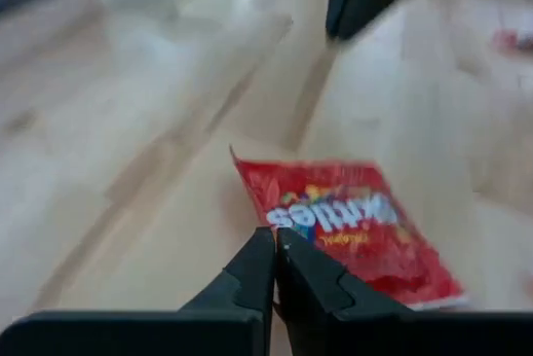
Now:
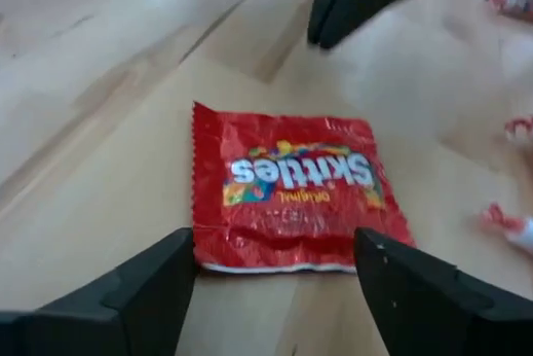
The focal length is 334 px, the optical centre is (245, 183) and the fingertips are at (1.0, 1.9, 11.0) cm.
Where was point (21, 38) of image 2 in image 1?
[55, 131]
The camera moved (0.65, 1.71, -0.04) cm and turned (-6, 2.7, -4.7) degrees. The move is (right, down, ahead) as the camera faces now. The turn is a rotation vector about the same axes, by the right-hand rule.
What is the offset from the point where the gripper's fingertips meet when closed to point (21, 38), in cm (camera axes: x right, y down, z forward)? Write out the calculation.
Same point in image 1: (55, 131)
Lens distortion: small
Corrected for the turn = (55, 131) rotated by (6, -2.7, 4.7) degrees = (35, 75)
Parallax in y = 75 - 38 = 37 px
Pixels from centre = 75 - 183 = -108 px
Depth = (focal length * move down - pixels from centre * move ahead) / parallax = (334 * 1.71 - (-108) * (-0.04)) / 37 = (571.14 - 4.32) / 37 = 566.82 / 37 = 15.3 cm
Right of the camera: about -10.4 cm
Down from the camera: about -6.7 cm
Offset = (right, down, depth) - fingertips = (-10.4, -6.7, 15.3) - (1.0, 1.9, 11.0) = (-11.4, -8.6, 4.3) cm
Between the fingers? no
